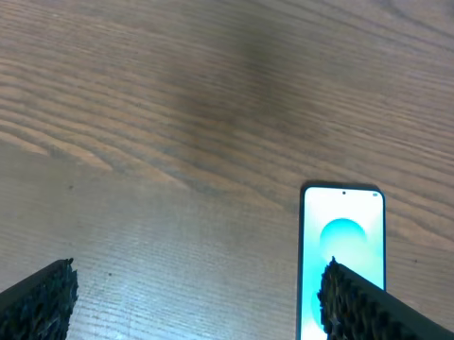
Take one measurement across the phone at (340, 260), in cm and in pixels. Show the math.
True size: about 7.8 cm
Endpoints: (299, 260), (385, 262)
Apparent size = sqrt((385 - 299)^2 + (262 - 260)^2) = 86 px
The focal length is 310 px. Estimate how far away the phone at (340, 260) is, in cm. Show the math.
Distance = focal length * true size / apparent size = 310 * 7.8 / 86 = 28.1 cm
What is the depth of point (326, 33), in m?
0.313
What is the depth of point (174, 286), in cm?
27.1
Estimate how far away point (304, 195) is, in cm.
28.3
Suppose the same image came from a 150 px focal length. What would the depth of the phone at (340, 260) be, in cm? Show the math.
Distance = focal length * true size / apparent size = 150 * 7.8 / 86 = 13.6 cm
